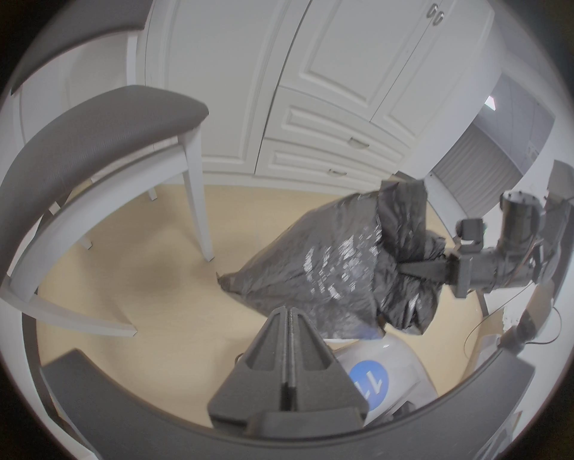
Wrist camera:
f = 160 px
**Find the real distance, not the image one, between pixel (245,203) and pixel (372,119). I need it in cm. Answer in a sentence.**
The straight-line distance between pixel (245,203) and pixel (372,119) is 64.7 cm.

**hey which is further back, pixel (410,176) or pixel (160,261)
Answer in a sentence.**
Ranking pixel (410,176) and pixel (160,261) by depth, the farther comes out as pixel (410,176).

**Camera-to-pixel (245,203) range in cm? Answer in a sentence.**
The estimated depth of pixel (245,203) from the camera is 64.9 cm.

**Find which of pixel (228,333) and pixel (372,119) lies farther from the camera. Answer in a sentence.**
Depth comparison of pixel (228,333) and pixel (372,119): the farther is pixel (372,119).

